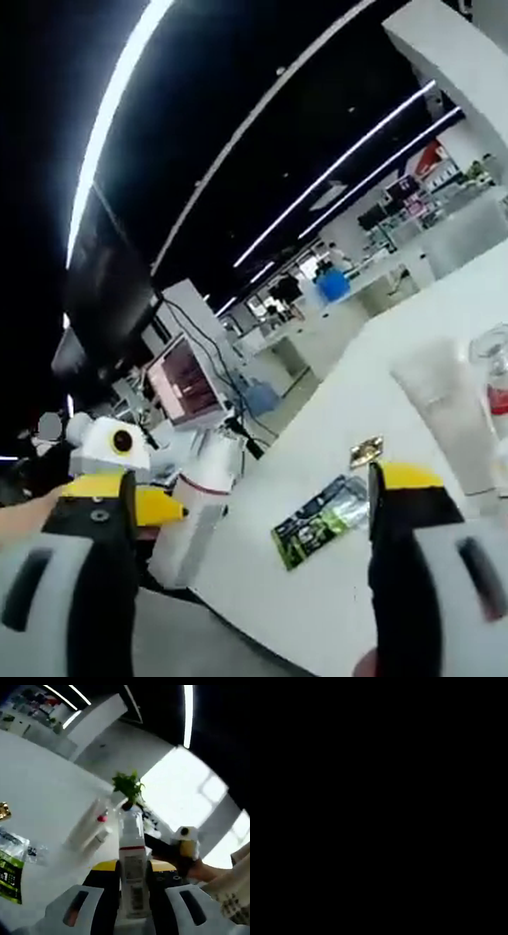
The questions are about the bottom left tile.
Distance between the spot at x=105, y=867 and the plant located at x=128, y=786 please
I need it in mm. 1003mm
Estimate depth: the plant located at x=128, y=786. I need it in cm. 105.5cm
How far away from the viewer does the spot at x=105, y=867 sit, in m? 0.092m
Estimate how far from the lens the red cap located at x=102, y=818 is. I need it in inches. 12.3in
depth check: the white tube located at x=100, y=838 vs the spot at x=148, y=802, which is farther the spot at x=148, y=802
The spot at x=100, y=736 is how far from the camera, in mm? 2932mm
